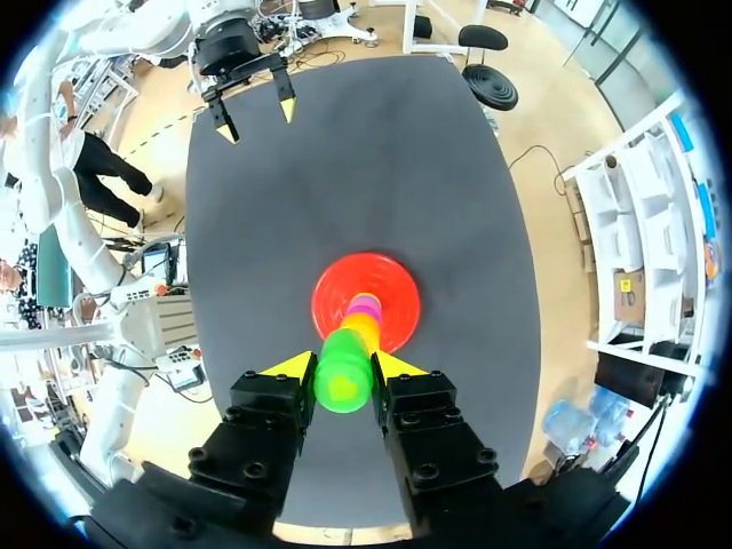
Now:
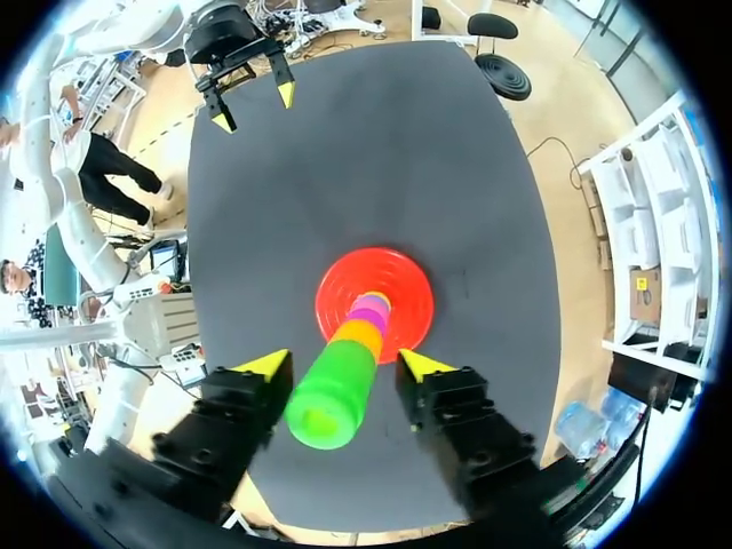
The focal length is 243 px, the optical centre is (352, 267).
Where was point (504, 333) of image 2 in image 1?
[487, 332]
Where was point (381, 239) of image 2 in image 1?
[372, 246]
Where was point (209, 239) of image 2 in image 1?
[207, 244]
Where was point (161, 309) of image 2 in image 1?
[157, 311]
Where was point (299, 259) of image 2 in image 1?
[295, 263]
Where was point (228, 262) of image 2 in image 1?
[225, 266]
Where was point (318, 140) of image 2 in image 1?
[313, 150]
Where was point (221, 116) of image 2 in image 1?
[225, 126]
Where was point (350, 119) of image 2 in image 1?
[344, 131]
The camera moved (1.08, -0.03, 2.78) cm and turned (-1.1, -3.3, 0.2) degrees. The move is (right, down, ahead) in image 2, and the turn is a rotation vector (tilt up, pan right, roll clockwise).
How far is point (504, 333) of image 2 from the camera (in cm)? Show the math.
Same point in image 1: (487, 332)
Lens distortion: too large to triangulate
Estimated depth ≈ 31.5 cm
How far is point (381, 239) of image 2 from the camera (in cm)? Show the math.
Same point in image 1: (372, 246)
Lens distortion: small
Without the rotation = (372, 246) rotated by (1.1, 3.3, -0.2) degrees = (386, 241)
Shift in x = 386 - 381 = 5 px, too small to triangulate
Estimated depth ≈ 35.6 cm
